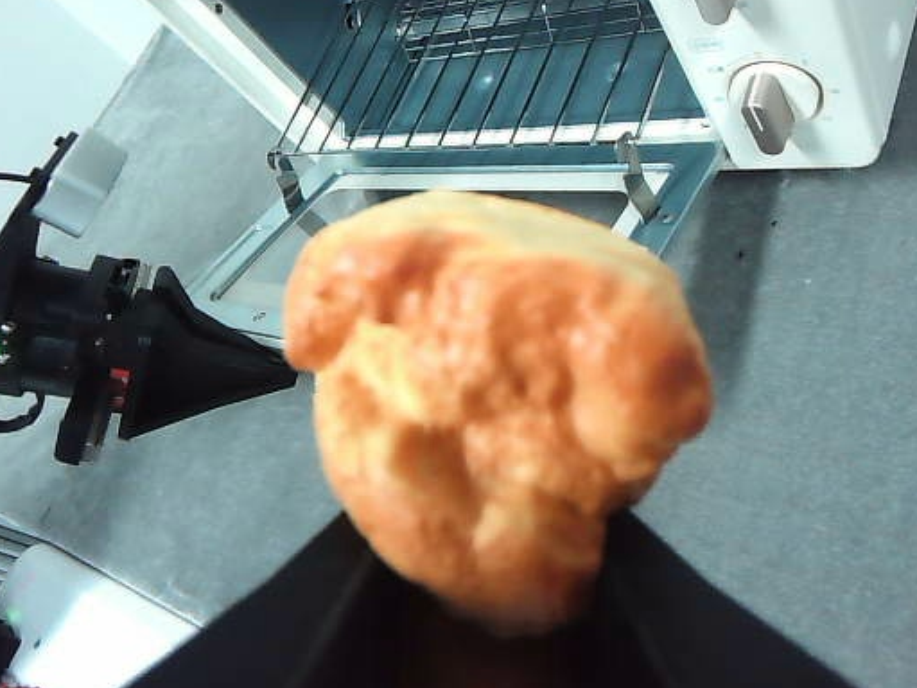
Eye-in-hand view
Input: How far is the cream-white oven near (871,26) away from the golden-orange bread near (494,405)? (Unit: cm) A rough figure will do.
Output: About 30 cm apart.
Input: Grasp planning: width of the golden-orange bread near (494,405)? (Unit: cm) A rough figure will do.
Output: 5 cm, roughly.
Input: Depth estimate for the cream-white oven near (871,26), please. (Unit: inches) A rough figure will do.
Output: The camera is 12 in from the cream-white oven near (871,26).
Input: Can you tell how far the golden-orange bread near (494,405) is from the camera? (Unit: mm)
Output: Roughly 82 mm.
